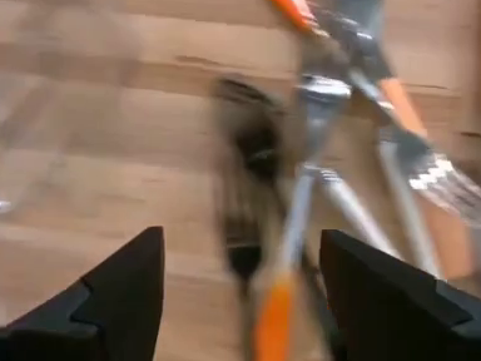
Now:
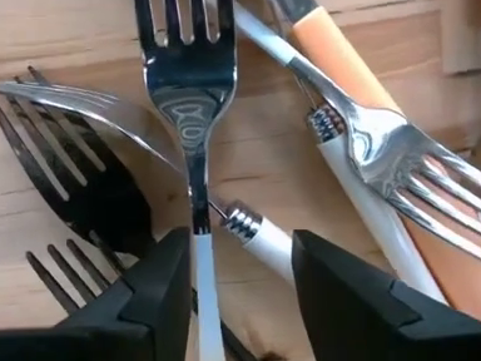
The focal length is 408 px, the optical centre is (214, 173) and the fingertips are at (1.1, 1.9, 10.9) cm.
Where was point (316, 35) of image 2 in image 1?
[393, 91]
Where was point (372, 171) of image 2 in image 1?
[407, 166]
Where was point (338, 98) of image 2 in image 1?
[397, 124]
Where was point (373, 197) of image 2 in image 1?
[404, 181]
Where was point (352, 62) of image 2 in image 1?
[408, 109]
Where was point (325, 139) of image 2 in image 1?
[384, 144]
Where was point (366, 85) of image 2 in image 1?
[413, 122]
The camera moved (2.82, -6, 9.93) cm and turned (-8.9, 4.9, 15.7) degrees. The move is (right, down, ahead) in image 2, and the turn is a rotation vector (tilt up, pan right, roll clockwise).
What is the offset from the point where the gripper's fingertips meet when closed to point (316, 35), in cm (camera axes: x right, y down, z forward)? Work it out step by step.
Match in image 1: (393, 91)
Lens distortion: small
Without the rotation = (393, 91) rotated by (8.9, -4.9, -15.7) degrees = (324, -16)
Parallax in y = -16 − 35 = -51 px
Pixels from centre = -16 − 173 = -189 px
Depth = (focal length × move down − pixels from centre × move ahead) / parallax = (408 × (-6) − (-189) × 9.93) / (-51) = (-2448 − (-1876.77)) / (-51) = -571.23 / (-51) = 11.2 cm
Right of the camera = (x − centre x) × depth / focal length = (316 − 214) × 11.2 / 408 = 2.8 cm
Down from the camera = (y − centre y) × depth / focal length = (35 − 173) × 11.2 / 408 = -3.8 cm
From the fingertips = (right, down, depth) − fingertips = (2.8, -3.8, 11.2) − (1.1, 1.9, 10.9) = (1.7, -5.7, 0.3) cm
Between the fingers? no
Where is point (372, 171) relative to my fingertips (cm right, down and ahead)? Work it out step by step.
Match in image 1: (407, 166)
Lens distortion: small
Without the rotation = (407, 166) rotated by (8.9, -4.9, -15.7) degrees = (353, 57)
Parallax in y = 57 − 171 = -114 px
Pixels from centre = 57 − 173 = -116 px
Depth = (focal length × move down − pixels from centre × move ahead) / parallax = (408 × (-6) − (-116) × 9.93) / (-114) = (-2448 − (-1151.88)) / (-114) = -1296.12 / (-114) = 11.4 cm
Right of the camera = (x − centre x) × depth / focal length = (372 − 214) × 11.4 / 408 = 4.4 cm
Down from the camera = (y − centre y) × depth / focal length = (171 − 173) × 11.4 / 408 = -0.1 cm
From the fingertips = (right, down, depth) − fingertips = (4.4, -0.1, 11.4) − (1.1, 1.9, 10.9) = (3.3, -2.0, 0.5) cm
Between the fingers? maybe
